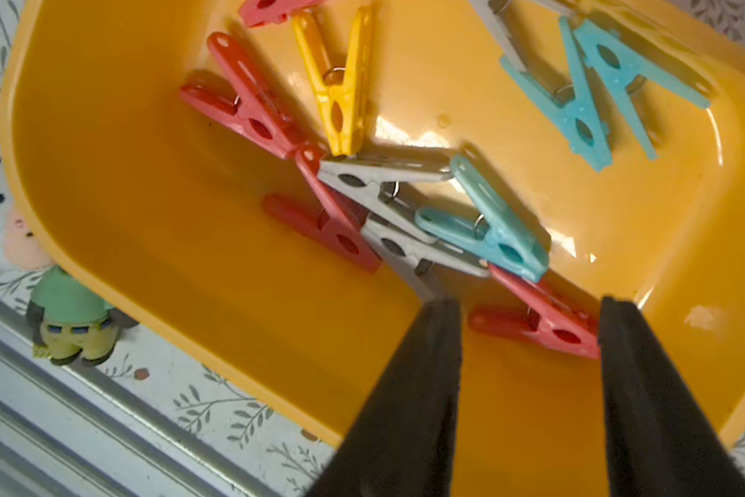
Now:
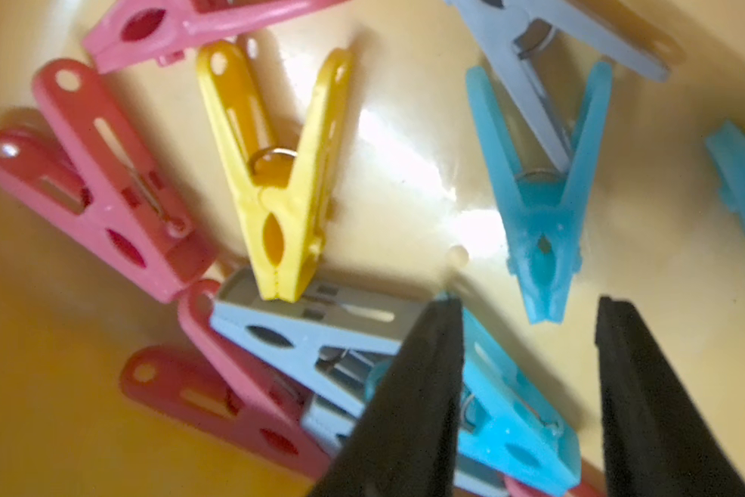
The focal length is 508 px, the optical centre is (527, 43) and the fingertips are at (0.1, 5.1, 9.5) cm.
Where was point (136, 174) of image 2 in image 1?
[261, 90]
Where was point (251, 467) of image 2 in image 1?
[331, 260]
